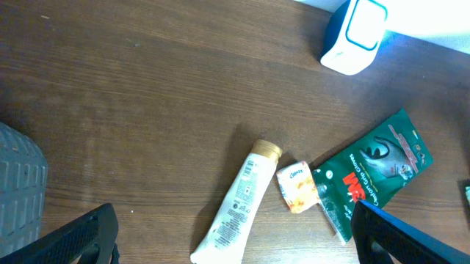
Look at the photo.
**Relative to the gripper, how far over to the left or right is the grey perforated basket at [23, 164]?**
7.8 inches to the left

**Relative to the gripper, how far over to the left or right is the tan cap?**
1.8 inches to the right

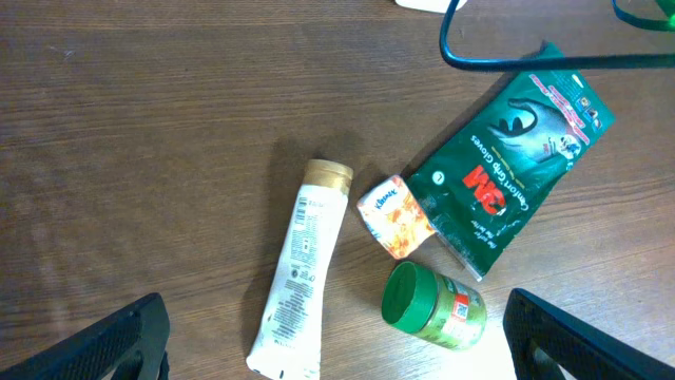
**Relative to the gripper, how far over to the left or right is the green ribbed cap at [411, 290]?**
2.7 inches to the right

**Relative to the gripper, how far over to the left or right is the tan cap at [327, 173]?**
0.4 inches to the left

